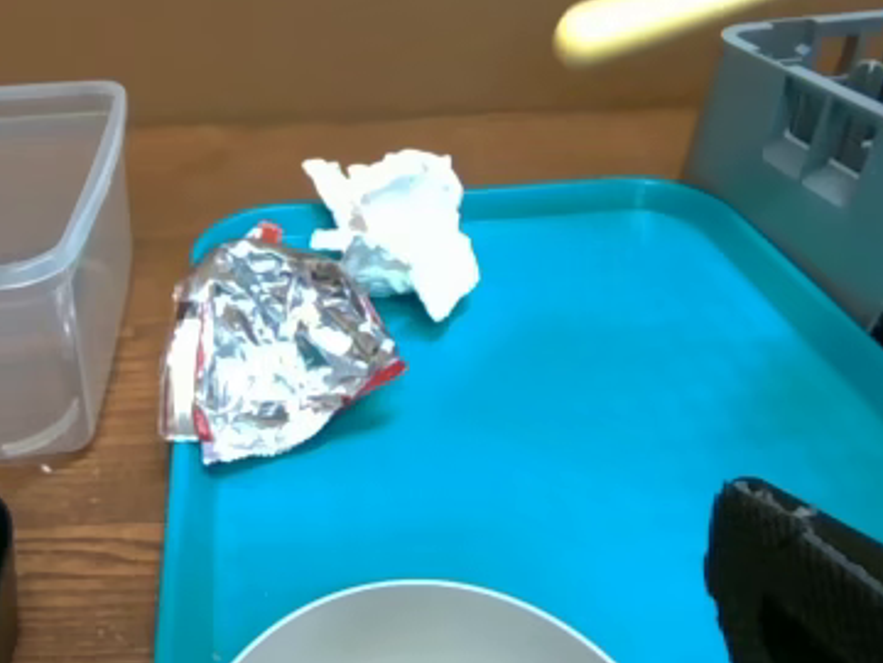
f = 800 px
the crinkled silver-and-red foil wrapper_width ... 0.09 metres
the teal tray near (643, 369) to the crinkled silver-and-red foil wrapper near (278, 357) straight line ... 0.17 metres
